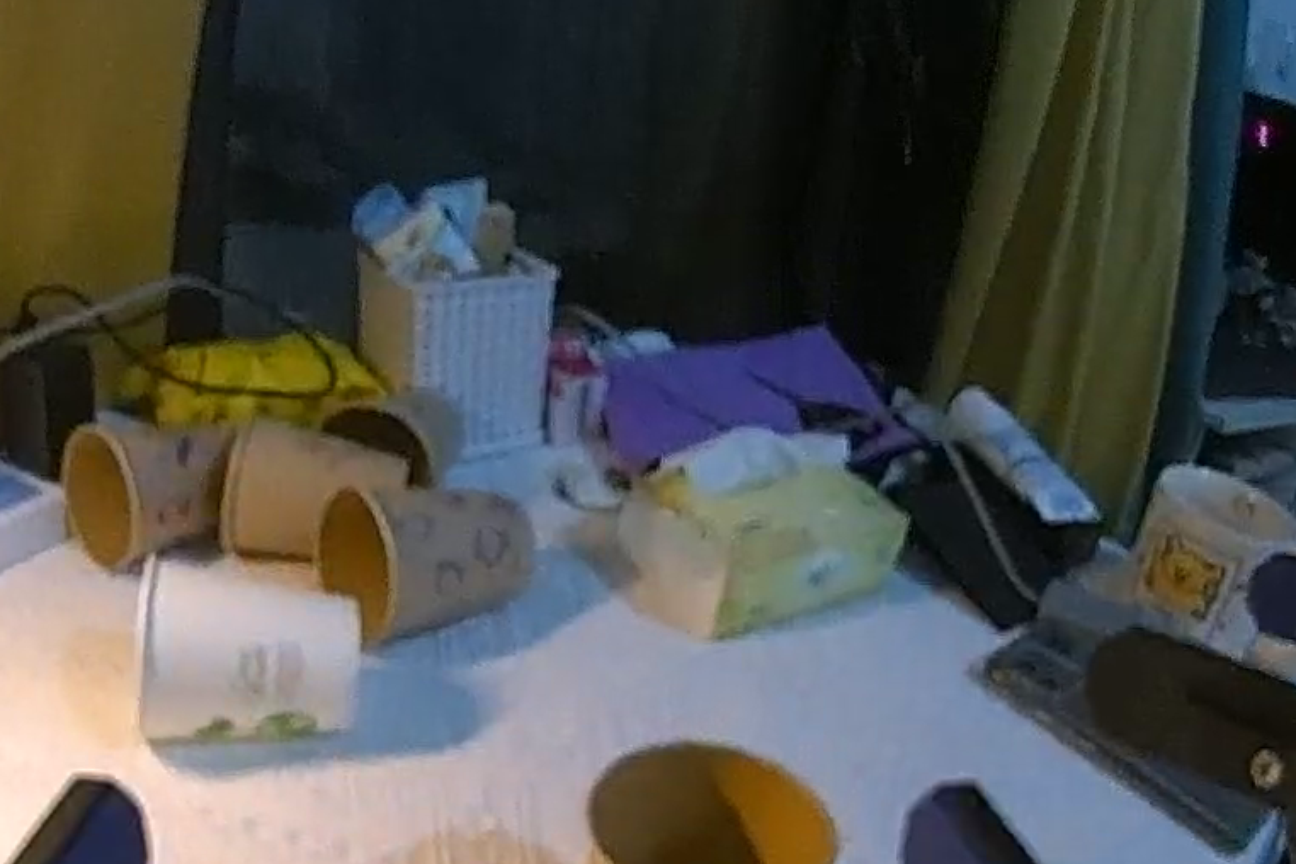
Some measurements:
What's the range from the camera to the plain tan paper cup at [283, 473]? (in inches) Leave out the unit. 19.1
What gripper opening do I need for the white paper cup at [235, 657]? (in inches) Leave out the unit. 3.2
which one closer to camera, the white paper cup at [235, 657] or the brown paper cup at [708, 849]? brown paper cup
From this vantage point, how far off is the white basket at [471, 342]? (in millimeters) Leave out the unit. 609
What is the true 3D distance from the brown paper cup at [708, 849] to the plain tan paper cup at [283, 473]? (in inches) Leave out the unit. 10.8
